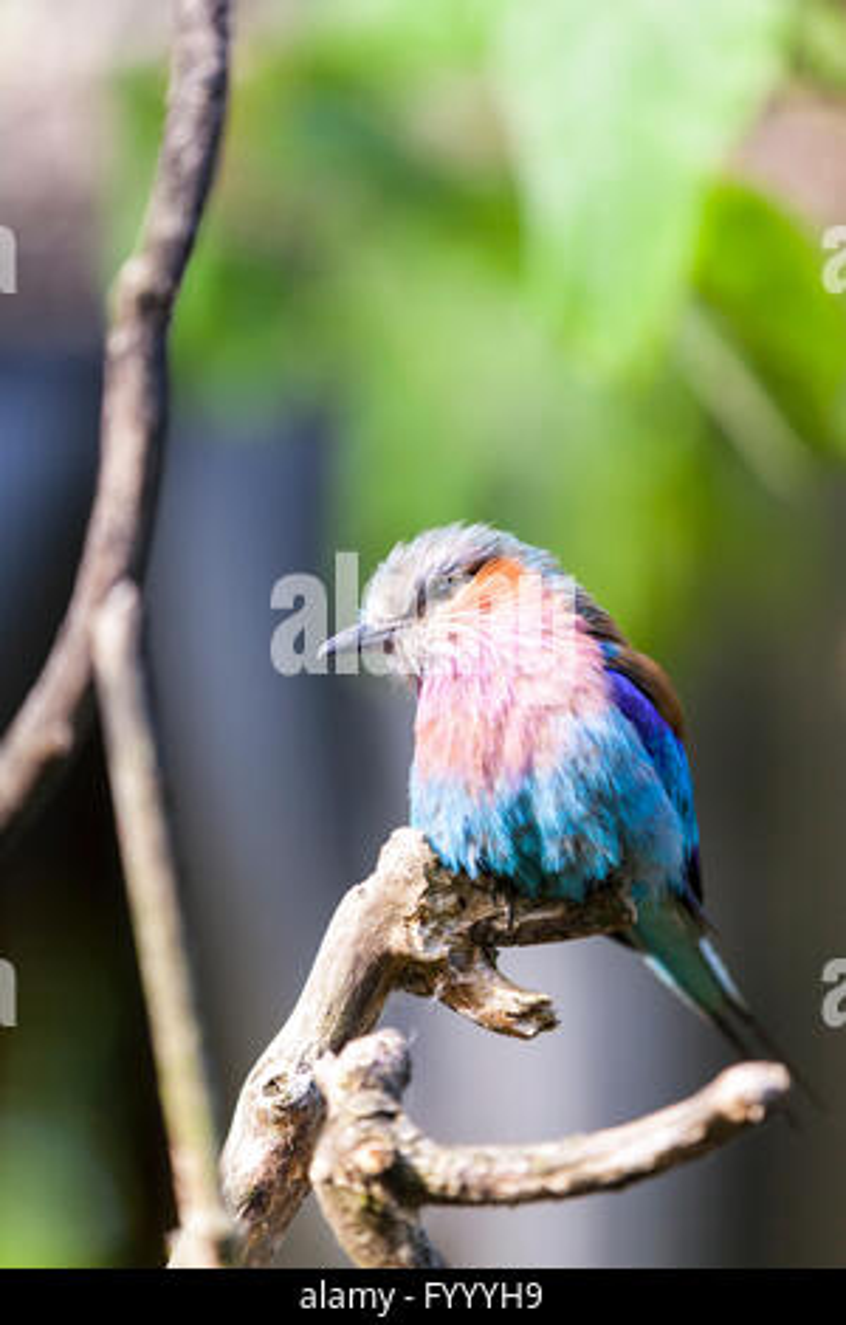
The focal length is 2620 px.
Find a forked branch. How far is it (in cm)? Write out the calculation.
Location: (430, 1171)
Edges: (311, 1171), (779, 1103)
Size in pixels = sqrt((779 - 311)**2 + (1171 - 1103)**2) = 473 px
Real size ~ 18.7 cm
Distance from the camera = focal length * real size / size in pixels = 2620 * 18.7 / 473 = 103.6 cm
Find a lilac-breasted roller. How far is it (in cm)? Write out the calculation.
Location: (545, 745)
Edges: (410, 542), (748, 1044)
Size in pixels = sqrt((748 - 410)**2 + (1044 - 542)**2) = 605 px
Real size ~ 27.9 cm
Distance from the camera = focal length * real size / size in pixels = 2620 * 27.9 / 605 = 120.8 cm
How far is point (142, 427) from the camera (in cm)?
104.5
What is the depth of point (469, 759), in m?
1.207
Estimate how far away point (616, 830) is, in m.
1.218
